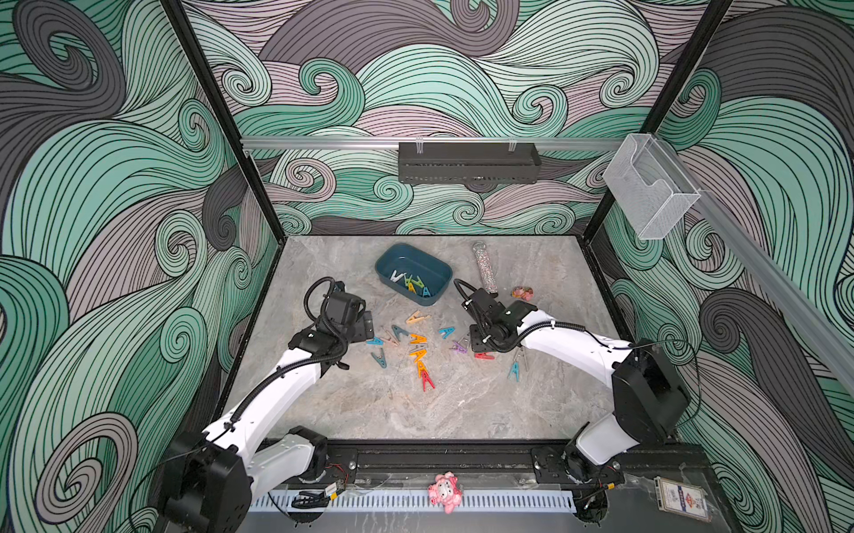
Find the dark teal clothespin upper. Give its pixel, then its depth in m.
(397, 331), 0.968 m
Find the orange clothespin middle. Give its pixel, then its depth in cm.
(418, 355), 92.4 cm
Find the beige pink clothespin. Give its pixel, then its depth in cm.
(392, 340), 94.7 cm
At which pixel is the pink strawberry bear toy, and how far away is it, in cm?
(526, 292), 102.5 cm
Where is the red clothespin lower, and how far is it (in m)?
(426, 378), 0.879 m
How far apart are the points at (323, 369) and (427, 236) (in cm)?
76.5
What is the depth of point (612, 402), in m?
0.845
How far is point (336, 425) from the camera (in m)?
0.811
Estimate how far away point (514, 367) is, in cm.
89.5
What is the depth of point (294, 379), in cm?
50.9
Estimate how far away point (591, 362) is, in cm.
49.3
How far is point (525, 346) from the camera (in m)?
0.603
